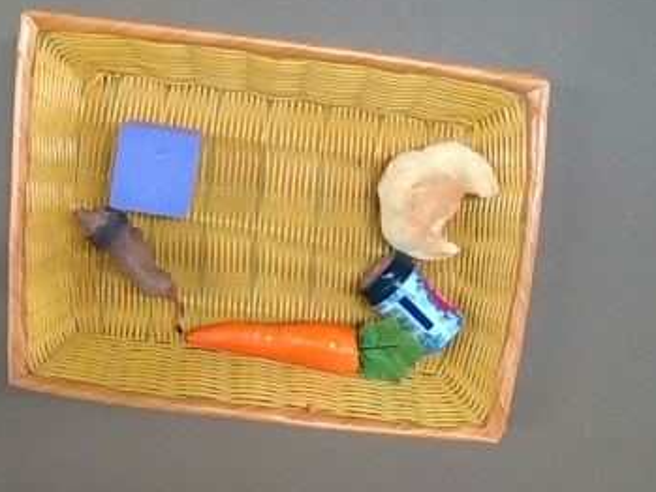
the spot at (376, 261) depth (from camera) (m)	0.609
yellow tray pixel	(515, 258)
